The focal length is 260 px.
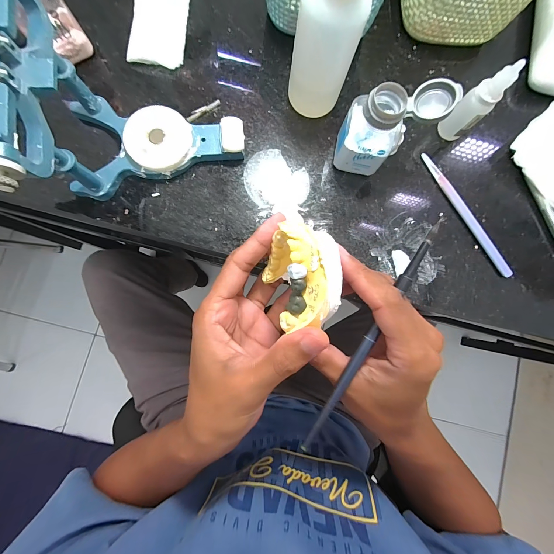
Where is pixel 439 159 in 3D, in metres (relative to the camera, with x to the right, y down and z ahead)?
(0.161, -0.117, 0.257)

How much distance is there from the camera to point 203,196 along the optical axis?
0.779 feet

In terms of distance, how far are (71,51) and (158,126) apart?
10.7 centimetres

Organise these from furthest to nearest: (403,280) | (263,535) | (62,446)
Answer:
(62,446) > (263,535) > (403,280)

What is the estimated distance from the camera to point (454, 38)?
10.04 inches

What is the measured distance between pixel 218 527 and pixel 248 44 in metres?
0.433

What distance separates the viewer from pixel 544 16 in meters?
0.261

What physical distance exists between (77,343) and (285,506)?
45.38 inches

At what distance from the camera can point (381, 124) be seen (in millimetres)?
188

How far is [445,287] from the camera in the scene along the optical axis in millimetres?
242

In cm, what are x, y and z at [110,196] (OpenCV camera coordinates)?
(-14.8, -7.2, 23.0)

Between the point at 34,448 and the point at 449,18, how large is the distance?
1502mm

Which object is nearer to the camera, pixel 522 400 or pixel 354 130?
pixel 354 130

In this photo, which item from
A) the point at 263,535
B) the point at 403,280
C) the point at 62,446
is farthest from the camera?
the point at 62,446

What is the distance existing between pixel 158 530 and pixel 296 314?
228 millimetres

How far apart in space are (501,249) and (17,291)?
1.388 m

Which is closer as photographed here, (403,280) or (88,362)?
(403,280)

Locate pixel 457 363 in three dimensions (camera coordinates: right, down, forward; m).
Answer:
(0.715, 0.345, 1.026)

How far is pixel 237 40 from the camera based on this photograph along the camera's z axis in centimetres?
25.6

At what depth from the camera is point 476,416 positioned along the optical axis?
101.4 centimetres

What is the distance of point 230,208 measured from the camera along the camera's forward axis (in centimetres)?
23.8

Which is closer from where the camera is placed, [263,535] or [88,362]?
[263,535]

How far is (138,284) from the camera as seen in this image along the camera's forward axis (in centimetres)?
48.9
